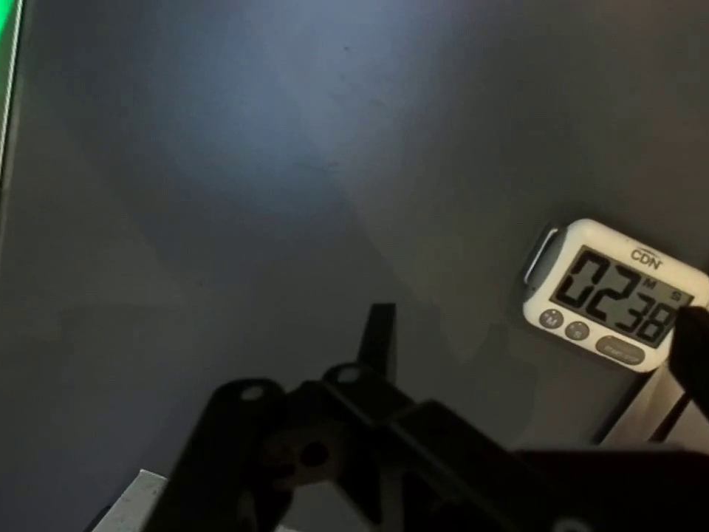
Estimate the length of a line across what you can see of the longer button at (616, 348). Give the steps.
Actual size: about 2.6 cm
Endpoints: (597, 341), (643, 360)
Size in the image = sqrt((643 - 597)^2 + (360 - 341)^2) = 50 px
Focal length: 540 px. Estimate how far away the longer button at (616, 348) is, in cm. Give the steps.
Distance from the camera = focal length * actual size / size in the image = 540 * 2.6 / 50 = 28.1 cm
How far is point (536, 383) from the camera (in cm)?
32.0
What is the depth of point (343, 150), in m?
0.28
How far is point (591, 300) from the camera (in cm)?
27.2
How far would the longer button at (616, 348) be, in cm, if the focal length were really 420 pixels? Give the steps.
Distance from the camera = focal length * actual size / size in the image = 420 * 2.6 / 50 = 21.8 cm
